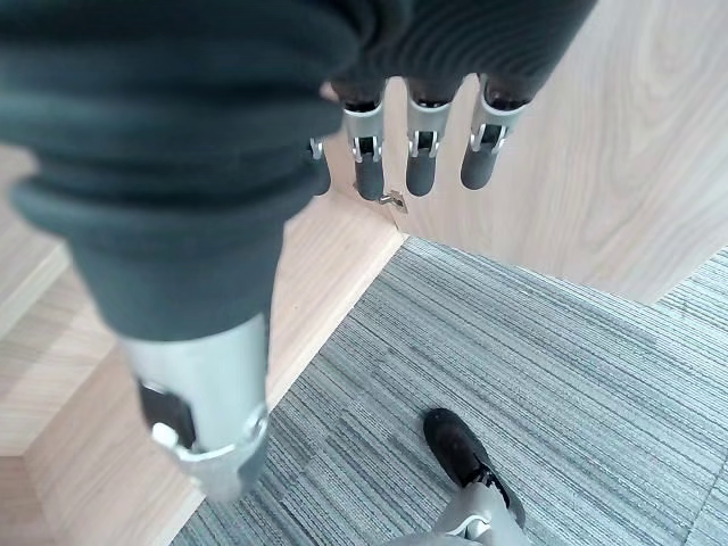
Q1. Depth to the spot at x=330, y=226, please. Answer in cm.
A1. 68.4 cm.

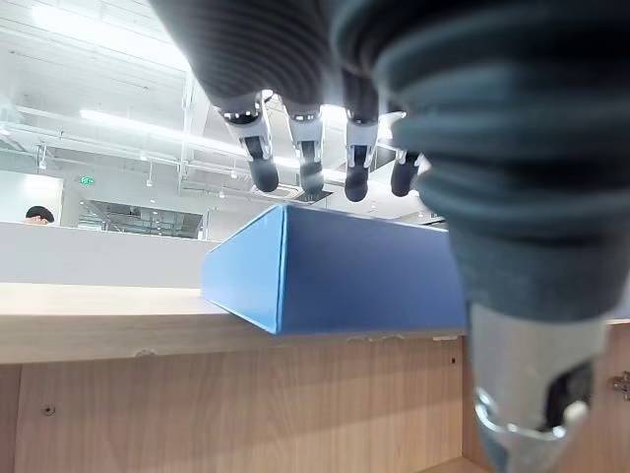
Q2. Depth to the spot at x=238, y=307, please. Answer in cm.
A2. 11.7 cm.

